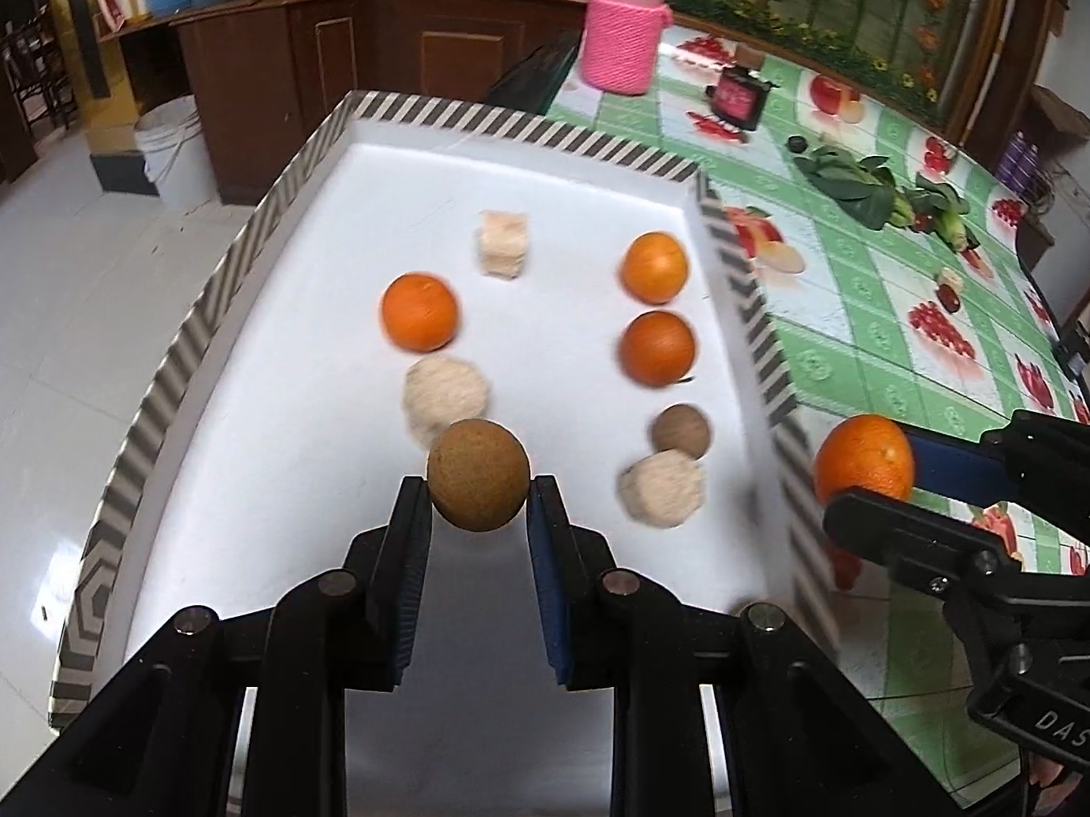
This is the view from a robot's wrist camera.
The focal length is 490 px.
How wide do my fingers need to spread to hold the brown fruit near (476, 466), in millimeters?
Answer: 26 mm
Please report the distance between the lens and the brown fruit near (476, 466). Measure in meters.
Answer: 0.109 m
